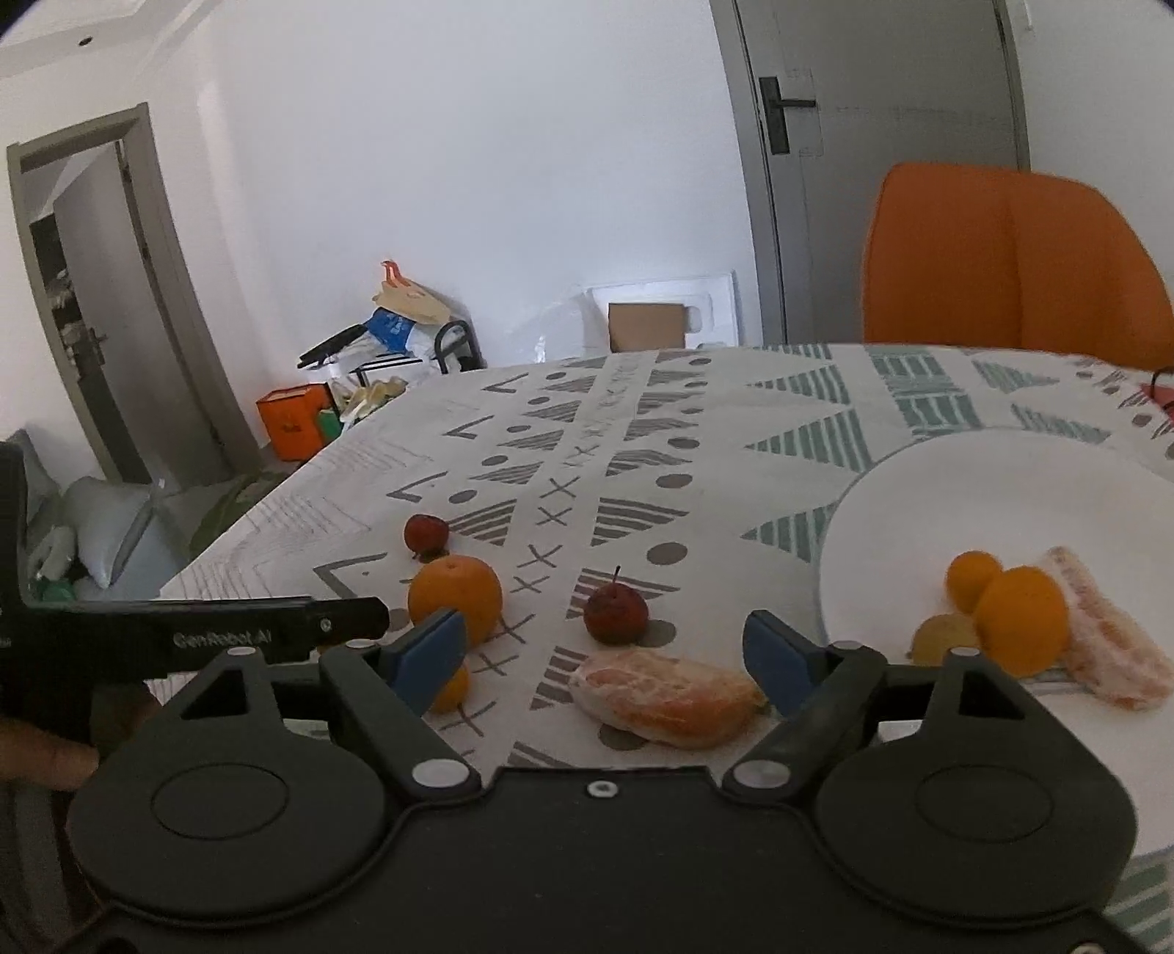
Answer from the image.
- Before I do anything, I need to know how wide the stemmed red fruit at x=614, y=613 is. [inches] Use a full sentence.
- The stemmed red fruit at x=614, y=613 is approximately 1.0 in in width.
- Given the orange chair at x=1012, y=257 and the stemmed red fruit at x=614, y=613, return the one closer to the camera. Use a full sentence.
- In the depth comparison of the orange chair at x=1012, y=257 and the stemmed red fruit at x=614, y=613, the closer one is the stemmed red fruit.
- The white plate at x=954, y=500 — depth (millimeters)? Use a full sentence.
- The range from the camera to the white plate at x=954, y=500 is 200 mm.
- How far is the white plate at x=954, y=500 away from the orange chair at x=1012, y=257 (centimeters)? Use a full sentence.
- The distance of the white plate at x=954, y=500 from the orange chair at x=1012, y=257 is about 56.1 cm.
